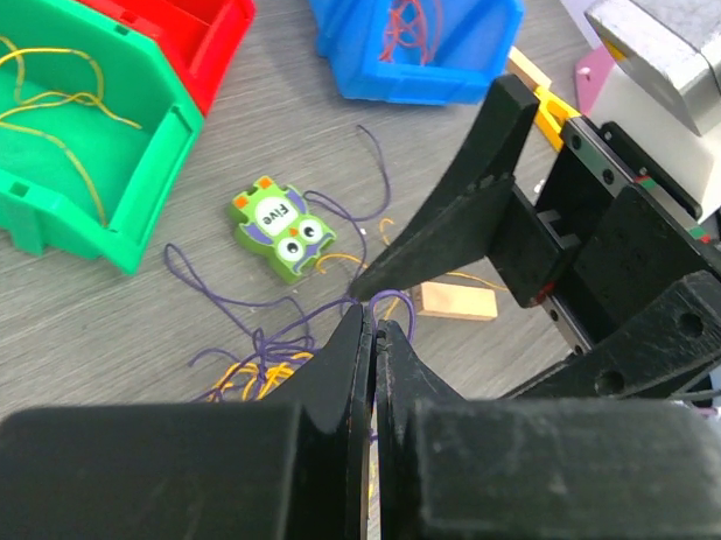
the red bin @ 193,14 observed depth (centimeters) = 39.9
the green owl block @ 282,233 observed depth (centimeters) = 35.4
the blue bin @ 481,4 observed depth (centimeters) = 46.7
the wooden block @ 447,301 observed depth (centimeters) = 41.0
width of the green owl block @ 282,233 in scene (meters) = 0.069
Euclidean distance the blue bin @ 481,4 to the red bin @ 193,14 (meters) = 0.256
